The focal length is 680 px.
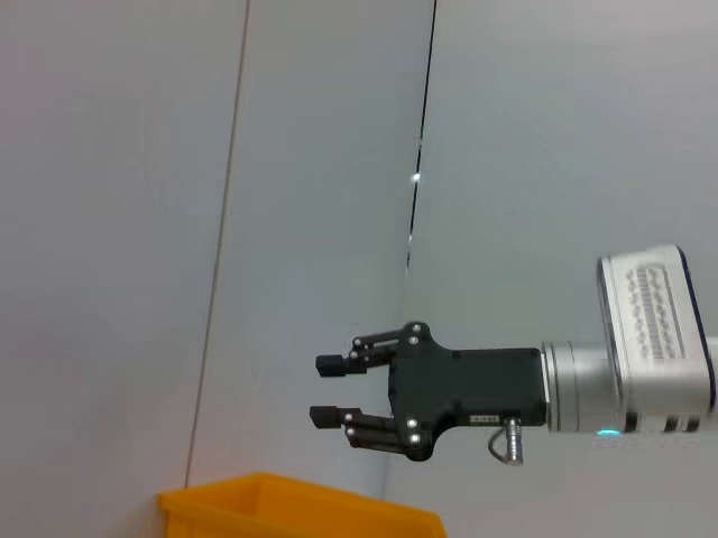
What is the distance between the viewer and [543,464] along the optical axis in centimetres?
84.2

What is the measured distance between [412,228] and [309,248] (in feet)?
0.893

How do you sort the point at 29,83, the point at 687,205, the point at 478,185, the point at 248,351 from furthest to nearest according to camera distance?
1. the point at 478,185
2. the point at 687,205
3. the point at 248,351
4. the point at 29,83

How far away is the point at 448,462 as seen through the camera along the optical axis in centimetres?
89.3

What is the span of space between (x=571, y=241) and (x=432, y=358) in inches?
20.17

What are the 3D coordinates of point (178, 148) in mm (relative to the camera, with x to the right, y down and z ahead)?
(-135, -97, 538)

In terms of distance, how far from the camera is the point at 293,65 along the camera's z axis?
2.213 ft

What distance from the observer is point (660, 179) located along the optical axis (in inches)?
32.53

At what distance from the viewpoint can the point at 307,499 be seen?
625mm

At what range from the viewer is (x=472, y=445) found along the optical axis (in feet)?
2.892

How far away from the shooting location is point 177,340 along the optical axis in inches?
21.64

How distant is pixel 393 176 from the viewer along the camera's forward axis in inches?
35.24

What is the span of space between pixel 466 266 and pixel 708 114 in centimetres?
33.6

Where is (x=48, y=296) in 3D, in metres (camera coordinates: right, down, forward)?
(-0.195, 0.016, 0.444)

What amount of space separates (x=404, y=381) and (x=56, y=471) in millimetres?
242

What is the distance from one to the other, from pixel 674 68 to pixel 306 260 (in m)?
0.510

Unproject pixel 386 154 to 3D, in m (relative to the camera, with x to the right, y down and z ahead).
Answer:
(0.044, -0.150, 0.871)

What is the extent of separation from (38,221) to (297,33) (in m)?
0.349

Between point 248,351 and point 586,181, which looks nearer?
point 248,351

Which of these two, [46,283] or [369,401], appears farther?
[369,401]

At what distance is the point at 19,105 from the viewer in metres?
0.418

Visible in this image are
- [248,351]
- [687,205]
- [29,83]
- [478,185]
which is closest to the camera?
[29,83]

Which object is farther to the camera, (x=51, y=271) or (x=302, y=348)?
(x=302, y=348)
